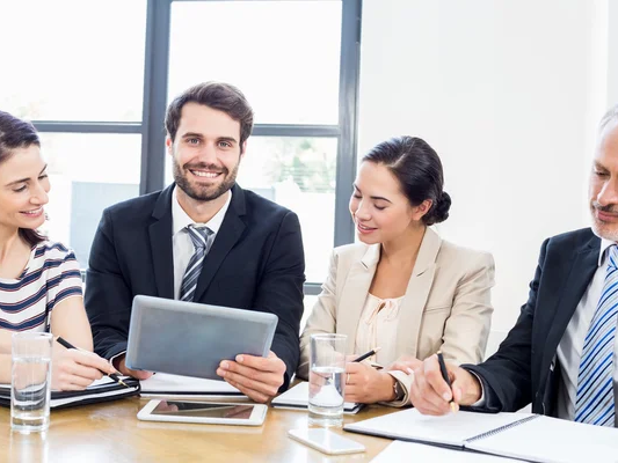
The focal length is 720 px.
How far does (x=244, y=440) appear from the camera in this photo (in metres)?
1.32

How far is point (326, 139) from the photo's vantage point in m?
3.90

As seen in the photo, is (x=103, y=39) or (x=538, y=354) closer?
(x=538, y=354)

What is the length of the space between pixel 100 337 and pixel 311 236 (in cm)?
191

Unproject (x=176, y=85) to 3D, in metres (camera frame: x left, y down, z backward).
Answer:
(0.74, -0.82, -4.03)

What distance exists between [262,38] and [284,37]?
0.41 ft

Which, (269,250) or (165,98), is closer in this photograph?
(269,250)

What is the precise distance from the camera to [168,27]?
13.2 feet

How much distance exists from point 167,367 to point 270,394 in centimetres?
24

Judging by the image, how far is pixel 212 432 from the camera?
4.47 feet

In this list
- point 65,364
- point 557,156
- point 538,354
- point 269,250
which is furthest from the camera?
point 557,156

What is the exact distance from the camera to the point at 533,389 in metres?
1.84

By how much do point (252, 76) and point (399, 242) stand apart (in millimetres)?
1909

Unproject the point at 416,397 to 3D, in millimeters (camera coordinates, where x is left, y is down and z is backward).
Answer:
(-220, 340, -1480)

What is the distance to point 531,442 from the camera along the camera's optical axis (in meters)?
1.30

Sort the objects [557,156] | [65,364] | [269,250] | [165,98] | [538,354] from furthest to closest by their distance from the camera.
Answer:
[165,98]
[557,156]
[269,250]
[538,354]
[65,364]

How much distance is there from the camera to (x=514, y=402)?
1781 mm

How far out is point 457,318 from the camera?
219 cm

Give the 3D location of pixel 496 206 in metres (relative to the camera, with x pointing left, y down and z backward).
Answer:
(-0.87, -0.12, -3.35)

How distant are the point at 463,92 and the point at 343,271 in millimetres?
1402

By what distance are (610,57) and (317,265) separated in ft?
5.74

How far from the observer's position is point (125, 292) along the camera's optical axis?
2275 millimetres

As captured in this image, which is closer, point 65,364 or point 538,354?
point 65,364
